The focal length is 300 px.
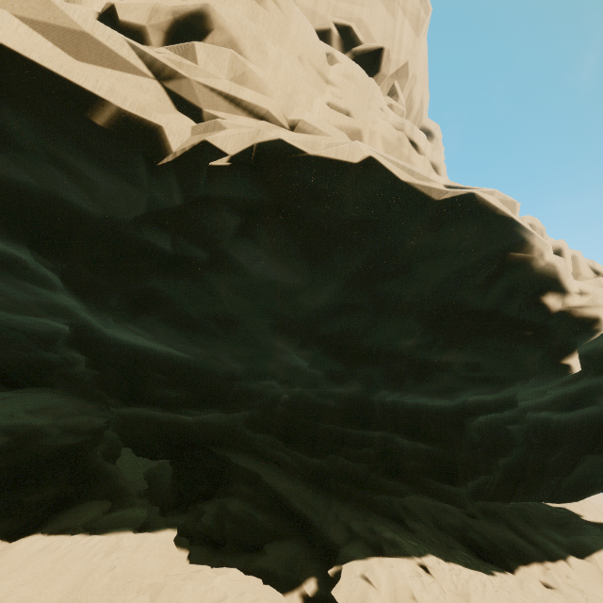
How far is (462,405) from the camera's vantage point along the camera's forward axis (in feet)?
29.7

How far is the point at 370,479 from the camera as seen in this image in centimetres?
1175

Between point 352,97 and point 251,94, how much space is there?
5439 millimetres

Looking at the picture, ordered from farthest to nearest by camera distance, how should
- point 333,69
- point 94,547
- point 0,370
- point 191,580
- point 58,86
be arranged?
point 0,370, point 333,69, point 94,547, point 191,580, point 58,86

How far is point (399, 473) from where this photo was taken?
10.4 metres

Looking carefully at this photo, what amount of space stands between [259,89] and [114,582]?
329 inches

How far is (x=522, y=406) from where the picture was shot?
32.4 feet

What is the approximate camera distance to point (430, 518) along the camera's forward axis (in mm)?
12625

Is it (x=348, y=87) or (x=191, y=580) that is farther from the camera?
(x=348, y=87)

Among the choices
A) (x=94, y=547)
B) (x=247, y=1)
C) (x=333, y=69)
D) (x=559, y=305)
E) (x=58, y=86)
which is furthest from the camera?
(x=333, y=69)

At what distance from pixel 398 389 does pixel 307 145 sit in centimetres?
647

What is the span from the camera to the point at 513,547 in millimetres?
11086

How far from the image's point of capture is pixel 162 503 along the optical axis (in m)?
14.6

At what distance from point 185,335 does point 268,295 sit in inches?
97.9

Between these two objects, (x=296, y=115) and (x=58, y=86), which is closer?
(x=58, y=86)

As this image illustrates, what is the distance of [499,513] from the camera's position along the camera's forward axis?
1300cm

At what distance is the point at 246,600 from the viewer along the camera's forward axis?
4.25 metres

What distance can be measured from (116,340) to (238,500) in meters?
6.77

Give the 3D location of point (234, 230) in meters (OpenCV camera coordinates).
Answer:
(-1.08, -1.14, 4.85)

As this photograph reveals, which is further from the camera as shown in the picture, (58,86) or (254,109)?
(254,109)

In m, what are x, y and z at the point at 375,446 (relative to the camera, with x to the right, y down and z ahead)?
(2.34, 4.57, 9.53)

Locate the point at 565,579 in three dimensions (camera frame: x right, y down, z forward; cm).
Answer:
(889, 936, 1014)

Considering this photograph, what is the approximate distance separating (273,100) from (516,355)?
731 centimetres
